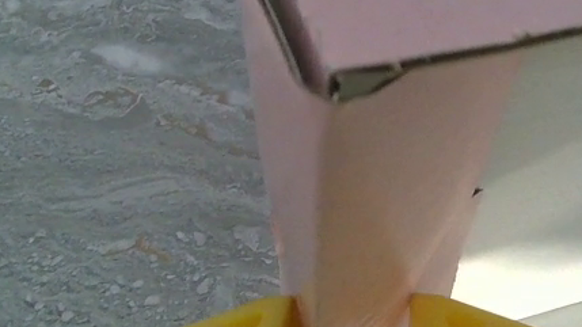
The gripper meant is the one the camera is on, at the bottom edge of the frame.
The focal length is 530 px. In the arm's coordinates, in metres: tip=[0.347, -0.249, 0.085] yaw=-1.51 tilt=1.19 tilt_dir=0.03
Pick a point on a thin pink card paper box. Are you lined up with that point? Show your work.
Thin pink card paper box: pixel (392, 23)
Where the gripper would land if lowered straight down: (350, 326)
Offset right in the image ≈ -0.001 m
Offset up in the image ≈ 0.005 m
Image right, in the arm's axes = (cos(yaw), sin(yaw)) = (cos(-1.51), sin(-1.51)) = (0.061, -0.998)
Image up, in the arm's axes = (-sin(yaw), cos(yaw)) = (0.998, 0.061)
Move = offset right × image right + offset up × image up = -0.001 × (0.061, -0.998) + 0.005 × (0.998, 0.061) = (0.005, 0.001) m
Target = tip + move = (0.347, -0.249) + (0.005, 0.001) = (0.352, -0.248) m
Length of the move = √(0.005² + 0.001²) = 0.005 m
Lined up (within 0.02 m)? 0.005 < 0.02, so yes
